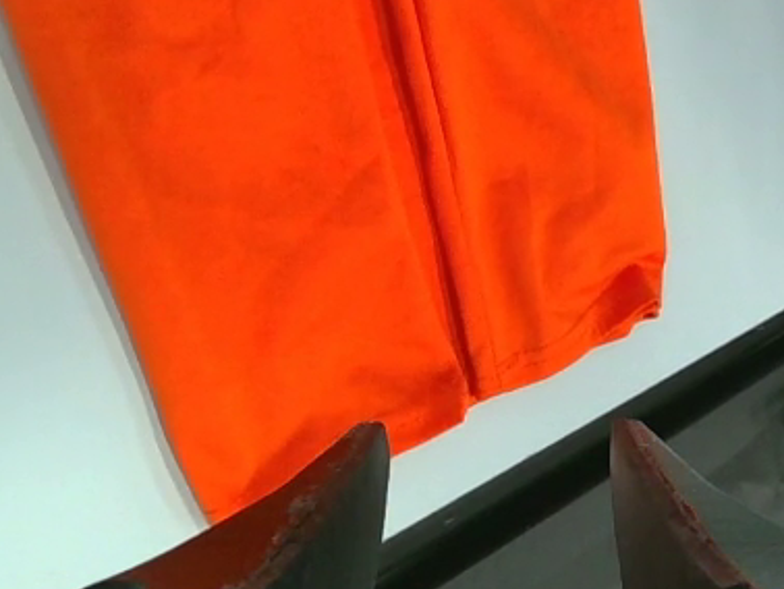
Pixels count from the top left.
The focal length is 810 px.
L/R of the orange cloth located at 339,77 w.r.t. gripper: left
